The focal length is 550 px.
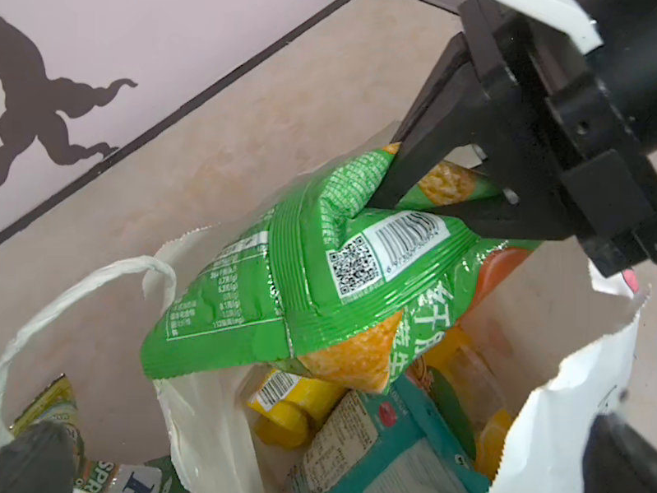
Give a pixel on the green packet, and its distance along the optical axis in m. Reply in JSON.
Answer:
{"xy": [290, 292], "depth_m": 0.184}

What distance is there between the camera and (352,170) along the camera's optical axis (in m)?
0.198

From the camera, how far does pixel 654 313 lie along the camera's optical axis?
1.733 ft

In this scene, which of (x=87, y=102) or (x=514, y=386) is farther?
(x=87, y=102)

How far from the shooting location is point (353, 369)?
7.66 inches

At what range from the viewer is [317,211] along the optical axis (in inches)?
7.34

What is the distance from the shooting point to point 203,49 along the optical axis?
0.769 metres

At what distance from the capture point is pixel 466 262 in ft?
0.693

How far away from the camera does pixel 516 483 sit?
0.220m

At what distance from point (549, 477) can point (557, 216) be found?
119 millimetres

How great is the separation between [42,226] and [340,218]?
0.569 m

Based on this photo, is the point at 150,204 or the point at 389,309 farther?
the point at 150,204

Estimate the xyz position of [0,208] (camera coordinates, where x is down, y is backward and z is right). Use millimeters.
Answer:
(-46, -661, -397)

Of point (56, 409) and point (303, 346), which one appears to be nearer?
point (303, 346)

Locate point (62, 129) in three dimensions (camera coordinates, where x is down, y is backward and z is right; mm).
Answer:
(-139, -673, -334)

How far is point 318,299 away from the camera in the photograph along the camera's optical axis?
0.180 metres

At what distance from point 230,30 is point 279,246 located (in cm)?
68.3
